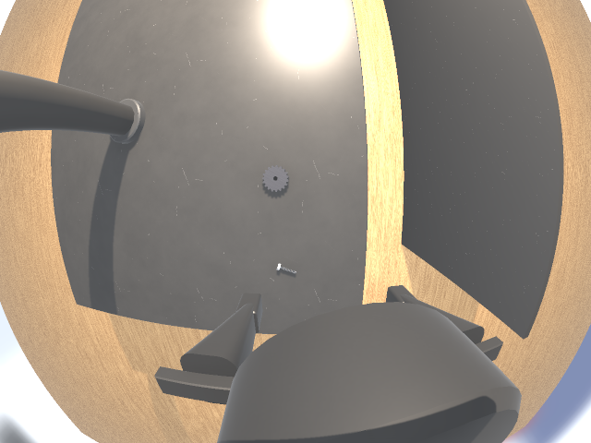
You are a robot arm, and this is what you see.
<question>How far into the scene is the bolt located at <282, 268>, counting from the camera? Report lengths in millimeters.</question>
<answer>404 mm</answer>
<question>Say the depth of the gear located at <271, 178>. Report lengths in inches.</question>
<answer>14.7 in</answer>
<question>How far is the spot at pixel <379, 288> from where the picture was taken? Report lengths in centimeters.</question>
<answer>108.9 cm</answer>
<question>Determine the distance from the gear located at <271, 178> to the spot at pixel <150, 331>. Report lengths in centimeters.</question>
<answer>140.5 cm</answer>
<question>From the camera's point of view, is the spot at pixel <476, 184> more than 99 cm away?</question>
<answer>no</answer>
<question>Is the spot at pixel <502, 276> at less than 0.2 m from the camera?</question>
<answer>no</answer>
